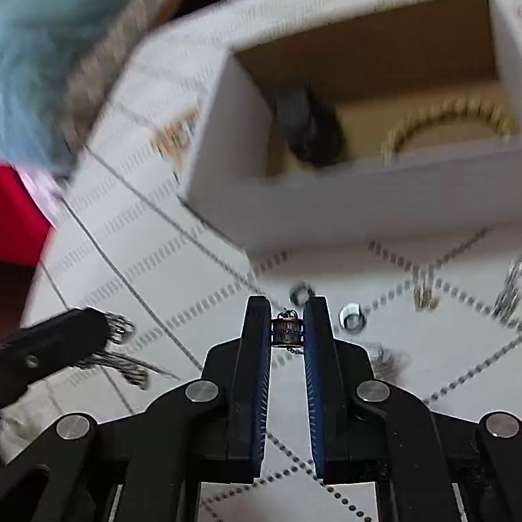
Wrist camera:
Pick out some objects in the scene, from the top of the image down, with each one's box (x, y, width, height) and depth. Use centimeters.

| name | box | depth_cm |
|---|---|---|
| black object | [274, 86, 70, 81] | 22.3 |
| beaded bracelet | [380, 97, 136, 65] | 22.8 |
| silver hair clip | [354, 340, 53, 45] | 18.9 |

